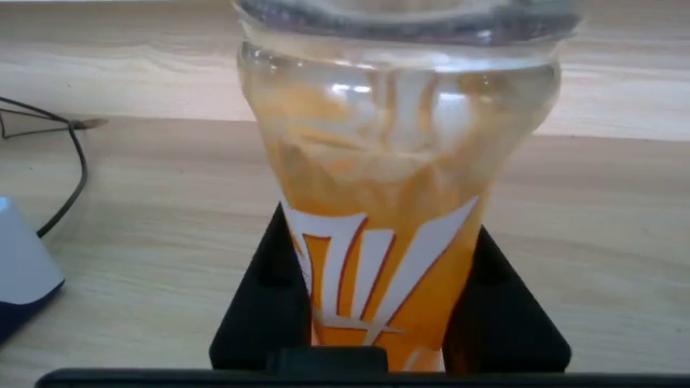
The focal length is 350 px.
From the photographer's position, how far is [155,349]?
191 millimetres

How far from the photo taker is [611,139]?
1.362 ft

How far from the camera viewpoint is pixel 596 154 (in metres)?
0.38

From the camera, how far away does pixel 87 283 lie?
23.4 centimetres

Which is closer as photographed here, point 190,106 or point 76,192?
point 76,192

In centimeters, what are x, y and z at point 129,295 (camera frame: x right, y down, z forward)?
(-13.7, 6.6, 22.4)

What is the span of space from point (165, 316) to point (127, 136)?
337 mm

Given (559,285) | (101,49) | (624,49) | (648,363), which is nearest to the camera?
(648,363)

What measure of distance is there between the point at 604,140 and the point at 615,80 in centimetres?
6.8

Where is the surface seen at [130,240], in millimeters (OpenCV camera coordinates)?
(-165, 38, 272)

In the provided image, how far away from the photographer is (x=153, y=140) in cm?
44.6

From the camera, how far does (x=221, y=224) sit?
287 millimetres

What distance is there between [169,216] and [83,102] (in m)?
0.38

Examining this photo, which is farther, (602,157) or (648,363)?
(602,157)

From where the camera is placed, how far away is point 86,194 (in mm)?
335

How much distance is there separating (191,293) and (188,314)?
1.7 cm

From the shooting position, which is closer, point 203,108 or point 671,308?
point 671,308

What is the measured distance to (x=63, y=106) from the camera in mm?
544

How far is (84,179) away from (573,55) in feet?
1.74

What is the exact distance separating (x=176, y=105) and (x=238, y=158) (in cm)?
19.1

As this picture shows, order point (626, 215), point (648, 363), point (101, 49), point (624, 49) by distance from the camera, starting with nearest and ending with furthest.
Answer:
1. point (648, 363)
2. point (626, 215)
3. point (624, 49)
4. point (101, 49)

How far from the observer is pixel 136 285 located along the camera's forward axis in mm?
233

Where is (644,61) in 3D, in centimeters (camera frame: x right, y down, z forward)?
(31.9, -13.8, 37.5)
